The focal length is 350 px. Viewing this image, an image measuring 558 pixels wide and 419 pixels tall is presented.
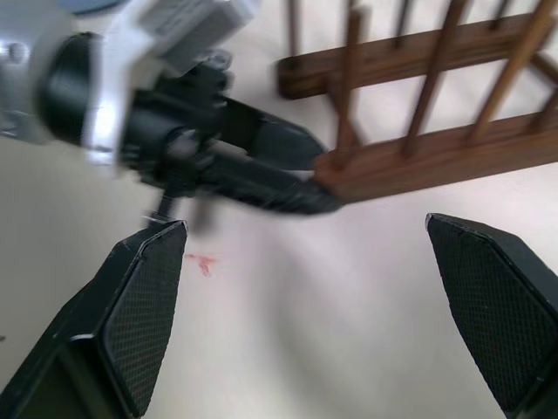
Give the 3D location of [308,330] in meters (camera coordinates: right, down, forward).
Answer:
(0.015, 0.055, 0.154)

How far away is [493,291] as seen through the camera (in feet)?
0.233

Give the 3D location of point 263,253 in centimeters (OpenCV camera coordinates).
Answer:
(-0.6, 2.3, 17.8)

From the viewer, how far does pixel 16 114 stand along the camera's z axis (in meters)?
0.129

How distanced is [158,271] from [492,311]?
73 mm

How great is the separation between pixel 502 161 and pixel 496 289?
146 millimetres

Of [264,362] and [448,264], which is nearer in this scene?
[448,264]

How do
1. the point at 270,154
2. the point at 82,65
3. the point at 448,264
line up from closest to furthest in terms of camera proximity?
the point at 448,264, the point at 82,65, the point at 270,154

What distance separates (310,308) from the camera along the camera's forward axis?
160 mm

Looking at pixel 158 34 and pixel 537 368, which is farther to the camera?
pixel 158 34

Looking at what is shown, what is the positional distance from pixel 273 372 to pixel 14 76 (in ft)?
0.494

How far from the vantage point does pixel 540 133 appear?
0.592ft

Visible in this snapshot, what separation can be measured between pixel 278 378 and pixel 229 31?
5.33 inches

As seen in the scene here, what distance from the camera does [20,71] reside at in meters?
0.121

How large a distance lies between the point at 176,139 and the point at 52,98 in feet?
0.160

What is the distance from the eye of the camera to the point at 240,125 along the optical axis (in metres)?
0.191

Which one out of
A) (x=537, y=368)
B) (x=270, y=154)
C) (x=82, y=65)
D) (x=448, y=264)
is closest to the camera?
(x=537, y=368)

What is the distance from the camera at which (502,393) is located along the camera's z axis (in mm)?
69

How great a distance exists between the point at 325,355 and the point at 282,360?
0.019 metres

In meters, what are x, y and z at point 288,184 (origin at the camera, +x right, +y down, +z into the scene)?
(0.006, -0.011, 0.163)

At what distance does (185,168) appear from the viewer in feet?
0.472

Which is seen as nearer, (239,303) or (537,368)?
(537,368)

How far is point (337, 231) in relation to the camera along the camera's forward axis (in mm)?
182
